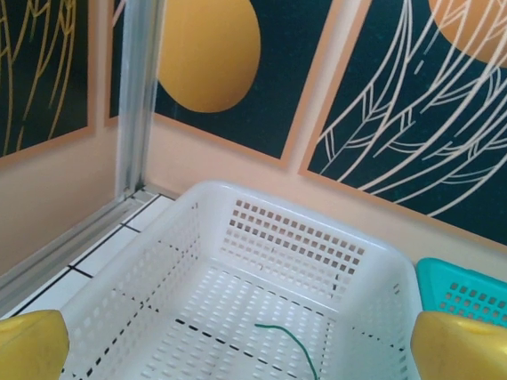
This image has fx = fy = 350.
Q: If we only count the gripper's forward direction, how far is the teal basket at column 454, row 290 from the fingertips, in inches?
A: The teal basket at column 454, row 290: 9.5 inches.
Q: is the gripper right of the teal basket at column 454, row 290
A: no
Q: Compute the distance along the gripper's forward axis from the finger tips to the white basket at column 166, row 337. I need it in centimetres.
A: Roughly 18.5 centimetres.
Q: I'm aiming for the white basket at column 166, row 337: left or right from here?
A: Should be left.
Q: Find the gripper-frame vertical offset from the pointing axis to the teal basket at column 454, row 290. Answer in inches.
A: The up/down move of the end effector in its own frame that lines it up with the teal basket at column 454, row 290 is 7.7 inches down.
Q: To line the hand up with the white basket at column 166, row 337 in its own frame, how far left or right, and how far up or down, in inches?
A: Shift 2.8 inches to the left and 8.2 inches down.
